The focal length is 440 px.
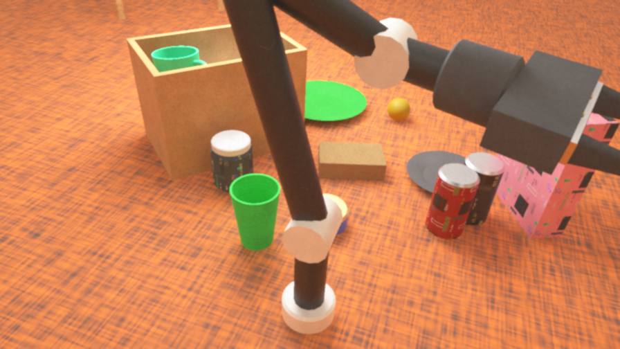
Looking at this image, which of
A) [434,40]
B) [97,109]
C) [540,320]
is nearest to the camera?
[540,320]

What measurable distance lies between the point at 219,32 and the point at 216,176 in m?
0.337

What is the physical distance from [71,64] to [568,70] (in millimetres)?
1310

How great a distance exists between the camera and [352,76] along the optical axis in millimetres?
1318

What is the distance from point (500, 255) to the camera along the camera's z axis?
0.748 m

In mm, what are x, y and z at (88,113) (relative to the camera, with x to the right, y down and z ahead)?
(-537, -147, 1073)

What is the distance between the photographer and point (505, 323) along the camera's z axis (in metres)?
0.640

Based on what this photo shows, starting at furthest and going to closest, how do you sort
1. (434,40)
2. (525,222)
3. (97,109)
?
1. (434,40)
2. (97,109)
3. (525,222)

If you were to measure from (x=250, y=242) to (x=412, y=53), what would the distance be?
1.348 ft

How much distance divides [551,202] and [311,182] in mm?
471

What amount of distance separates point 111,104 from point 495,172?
2.992 feet

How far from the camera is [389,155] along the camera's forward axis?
3.221 feet

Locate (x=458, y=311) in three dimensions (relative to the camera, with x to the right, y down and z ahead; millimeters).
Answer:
(219, 201, 653)

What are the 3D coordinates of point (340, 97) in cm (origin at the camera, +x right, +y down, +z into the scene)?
(8.1, -20.5, 119.0)

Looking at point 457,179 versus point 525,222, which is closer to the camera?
point 457,179

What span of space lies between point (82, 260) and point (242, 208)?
273mm

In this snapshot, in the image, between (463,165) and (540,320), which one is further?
(463,165)

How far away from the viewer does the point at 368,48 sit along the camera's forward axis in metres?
0.448

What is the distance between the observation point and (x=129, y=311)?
2.060 ft

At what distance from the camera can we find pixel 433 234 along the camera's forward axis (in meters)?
0.775

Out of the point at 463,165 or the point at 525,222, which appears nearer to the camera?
the point at 463,165

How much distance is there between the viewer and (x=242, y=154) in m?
0.810

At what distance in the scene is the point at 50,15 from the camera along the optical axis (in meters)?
1.647
